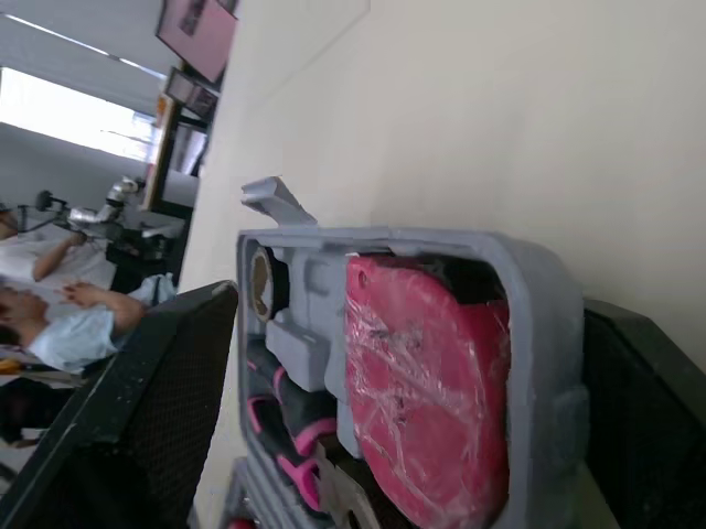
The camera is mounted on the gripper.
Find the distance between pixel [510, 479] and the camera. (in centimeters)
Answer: It's 6.8 centimeters away.
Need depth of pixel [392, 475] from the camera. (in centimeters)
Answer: 9.6 centimeters.
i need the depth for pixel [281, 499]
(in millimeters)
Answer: 174 millimeters, roughly.
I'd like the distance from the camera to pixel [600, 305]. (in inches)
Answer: Roughly 3.0 inches from the viewpoint.
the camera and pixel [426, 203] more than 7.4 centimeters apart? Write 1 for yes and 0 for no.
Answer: 1
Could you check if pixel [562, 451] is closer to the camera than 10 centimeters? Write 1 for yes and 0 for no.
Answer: 1
